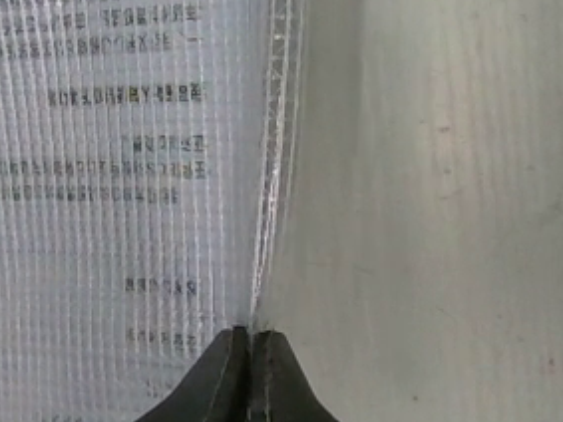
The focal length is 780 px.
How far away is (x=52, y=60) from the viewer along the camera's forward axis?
16.9cm

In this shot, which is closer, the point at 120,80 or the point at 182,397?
the point at 182,397

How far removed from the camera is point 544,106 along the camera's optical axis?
6.39 inches

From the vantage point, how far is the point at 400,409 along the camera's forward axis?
17.5 centimetres

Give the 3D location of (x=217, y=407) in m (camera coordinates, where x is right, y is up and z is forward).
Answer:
(-0.009, -0.026, 0.104)

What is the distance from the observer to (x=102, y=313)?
0.18 m

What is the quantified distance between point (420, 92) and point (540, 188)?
1.27 inches

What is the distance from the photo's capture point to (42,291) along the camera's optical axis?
7.01 inches

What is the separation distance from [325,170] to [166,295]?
1.79 inches

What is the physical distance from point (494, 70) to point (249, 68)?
5.0 cm

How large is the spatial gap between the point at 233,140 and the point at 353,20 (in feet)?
0.11

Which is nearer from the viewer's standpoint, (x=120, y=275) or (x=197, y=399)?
(x=197, y=399)

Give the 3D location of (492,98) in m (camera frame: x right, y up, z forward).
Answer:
(0.044, 0.023, 0.163)

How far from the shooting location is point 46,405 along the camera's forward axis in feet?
0.60

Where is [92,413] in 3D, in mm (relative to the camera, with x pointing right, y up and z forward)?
(-45, -48, 183)

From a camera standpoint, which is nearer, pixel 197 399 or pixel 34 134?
pixel 197 399

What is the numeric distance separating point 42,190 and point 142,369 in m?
0.05

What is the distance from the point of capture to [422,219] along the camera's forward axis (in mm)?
168

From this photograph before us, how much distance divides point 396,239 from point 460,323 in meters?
0.02

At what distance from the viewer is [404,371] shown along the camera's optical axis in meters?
0.17

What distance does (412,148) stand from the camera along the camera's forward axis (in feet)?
0.54
